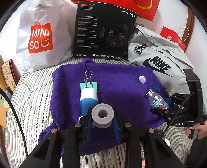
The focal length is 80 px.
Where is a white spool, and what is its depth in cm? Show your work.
Location: (102, 120)
Endpoints: (91, 116), (114, 116)
Apparent size = 114 - 91 = 23 px
Physical size ~ 2.8 cm
Distance from the camera = focal length * physical size / apparent size = 80 * 2.8 / 23 = 9.7 cm
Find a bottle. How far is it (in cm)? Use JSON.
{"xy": [157, 100], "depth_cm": 18.4}
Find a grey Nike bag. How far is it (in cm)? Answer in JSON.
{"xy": [159, 60], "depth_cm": 24.5}
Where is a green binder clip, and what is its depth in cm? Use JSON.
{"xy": [88, 84], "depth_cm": 19.0}
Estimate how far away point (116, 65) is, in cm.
24.2
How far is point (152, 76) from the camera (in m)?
0.26
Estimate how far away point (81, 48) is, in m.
0.26
